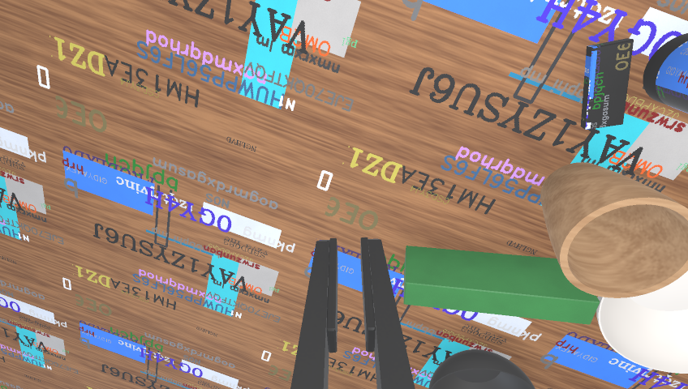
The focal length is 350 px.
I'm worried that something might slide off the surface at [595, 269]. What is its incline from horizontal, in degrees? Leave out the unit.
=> 83
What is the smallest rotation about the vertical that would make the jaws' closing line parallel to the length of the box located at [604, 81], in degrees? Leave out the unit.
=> 79
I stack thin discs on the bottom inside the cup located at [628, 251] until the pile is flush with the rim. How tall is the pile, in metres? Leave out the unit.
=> 0.08
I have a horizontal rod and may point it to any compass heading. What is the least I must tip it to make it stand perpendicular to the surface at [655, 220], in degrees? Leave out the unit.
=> 8
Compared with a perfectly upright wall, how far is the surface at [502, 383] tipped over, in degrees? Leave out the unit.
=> 49
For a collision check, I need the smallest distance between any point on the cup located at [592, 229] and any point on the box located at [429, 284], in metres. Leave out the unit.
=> 0.03
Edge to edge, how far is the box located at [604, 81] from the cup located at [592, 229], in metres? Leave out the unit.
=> 0.03
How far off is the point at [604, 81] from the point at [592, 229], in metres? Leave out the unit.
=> 0.11
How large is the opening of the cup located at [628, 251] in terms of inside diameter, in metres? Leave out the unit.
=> 0.07
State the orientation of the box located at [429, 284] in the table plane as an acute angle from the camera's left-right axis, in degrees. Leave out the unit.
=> 1
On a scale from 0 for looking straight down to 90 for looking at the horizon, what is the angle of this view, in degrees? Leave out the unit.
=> 29
